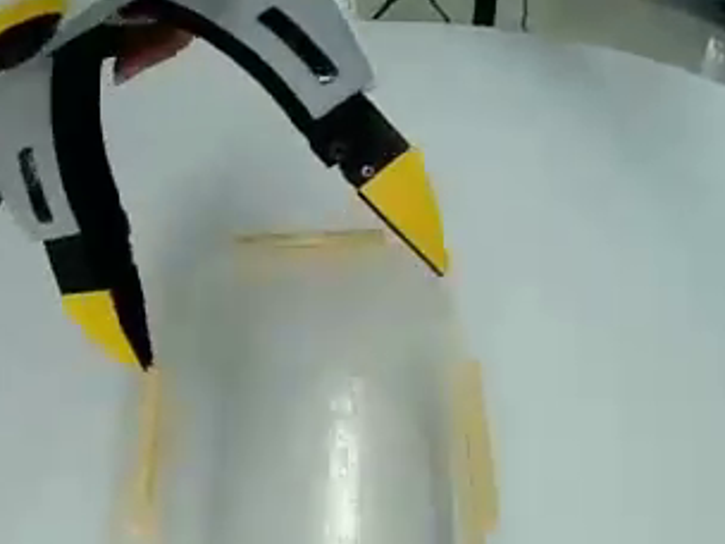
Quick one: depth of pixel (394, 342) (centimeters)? The depth is 26.0 centimeters.
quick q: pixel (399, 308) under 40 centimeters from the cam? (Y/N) Y.
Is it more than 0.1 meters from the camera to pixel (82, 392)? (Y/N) Y.
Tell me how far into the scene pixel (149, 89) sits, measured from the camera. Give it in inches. Around 18.2 inches.
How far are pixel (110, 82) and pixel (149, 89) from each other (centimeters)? About 7.0 centimeters.
